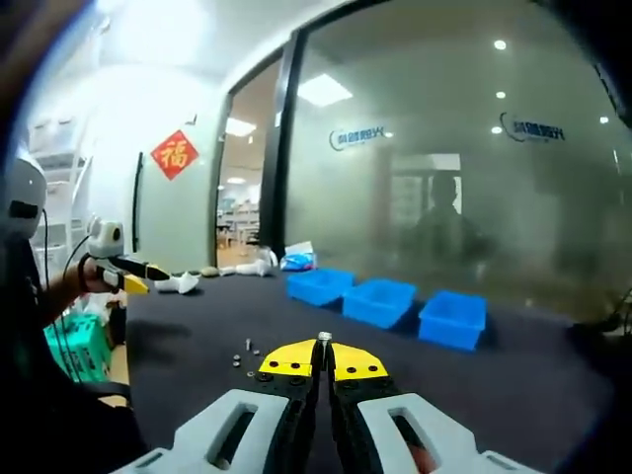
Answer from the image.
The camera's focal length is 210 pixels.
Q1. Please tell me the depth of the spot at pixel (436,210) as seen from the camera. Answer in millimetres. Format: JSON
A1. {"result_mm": 549}

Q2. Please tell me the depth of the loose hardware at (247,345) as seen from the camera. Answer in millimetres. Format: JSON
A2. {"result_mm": 279}

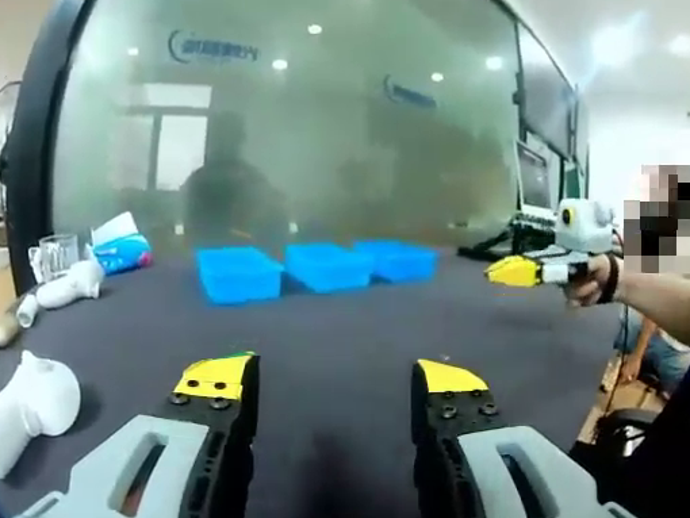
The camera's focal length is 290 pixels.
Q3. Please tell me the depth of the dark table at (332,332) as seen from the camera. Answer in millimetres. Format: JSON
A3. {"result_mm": 392}

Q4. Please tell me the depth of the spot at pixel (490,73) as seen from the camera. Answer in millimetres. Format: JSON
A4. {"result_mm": 1044}

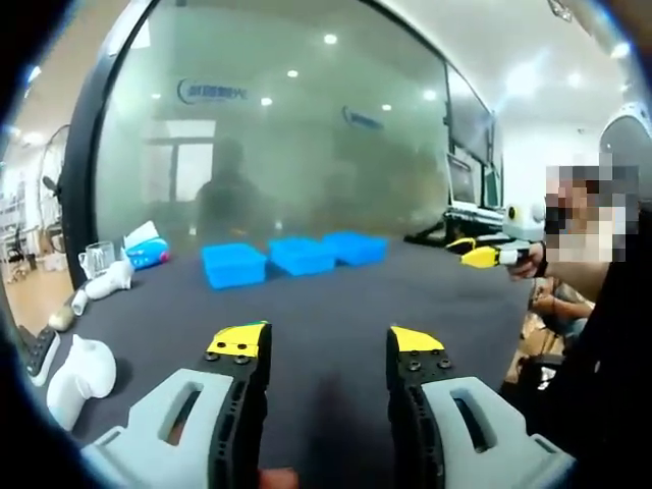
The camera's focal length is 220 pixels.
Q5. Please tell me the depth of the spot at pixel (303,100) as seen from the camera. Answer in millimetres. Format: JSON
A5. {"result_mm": 697}

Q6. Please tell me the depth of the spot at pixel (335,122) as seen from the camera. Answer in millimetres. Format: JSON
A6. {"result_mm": 784}

